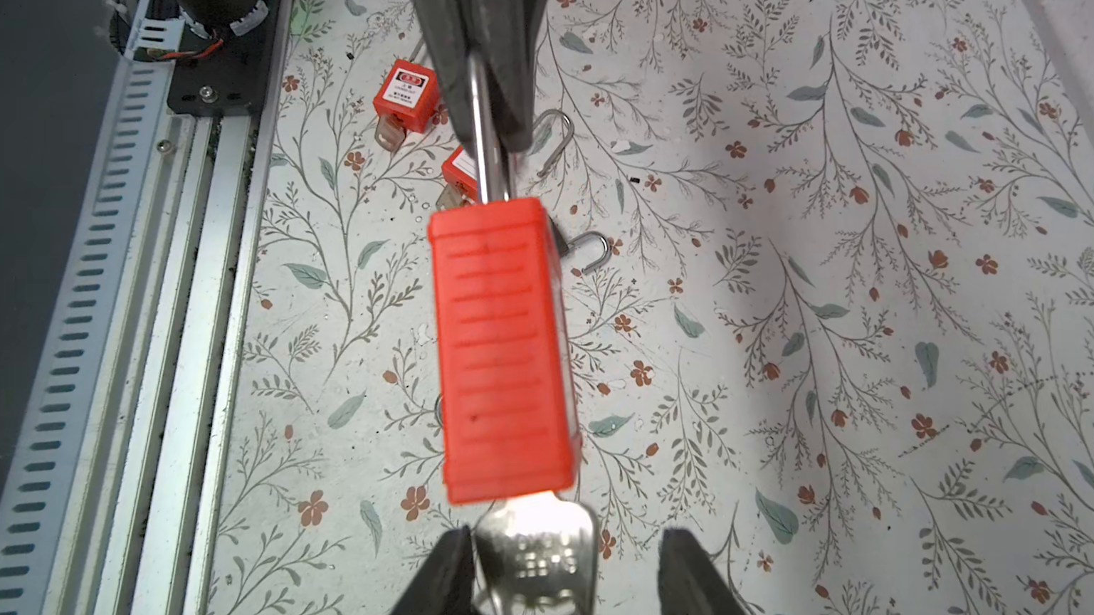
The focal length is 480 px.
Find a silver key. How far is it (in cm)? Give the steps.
Location: (540, 564)
Edges: (479, 571), (596, 569)
Apparent size = √((596 − 479)² + (571 − 569)²) = 117 px
Actual size ≈ 2.1 cm
Depth = focal length × actual size ÷ apparent size = 480 × 2.1 ÷ 117 = 8.6 cm
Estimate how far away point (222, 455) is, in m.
0.309
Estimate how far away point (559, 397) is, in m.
0.077
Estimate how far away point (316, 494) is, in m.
0.305
